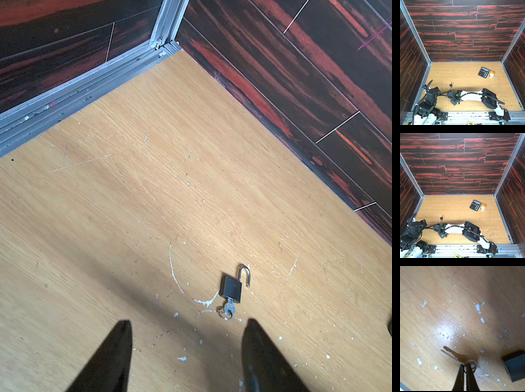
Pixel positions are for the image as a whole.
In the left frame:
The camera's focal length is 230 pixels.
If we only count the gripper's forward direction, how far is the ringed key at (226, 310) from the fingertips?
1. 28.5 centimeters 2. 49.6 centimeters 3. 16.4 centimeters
3
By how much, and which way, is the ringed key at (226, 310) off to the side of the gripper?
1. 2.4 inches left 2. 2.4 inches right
2
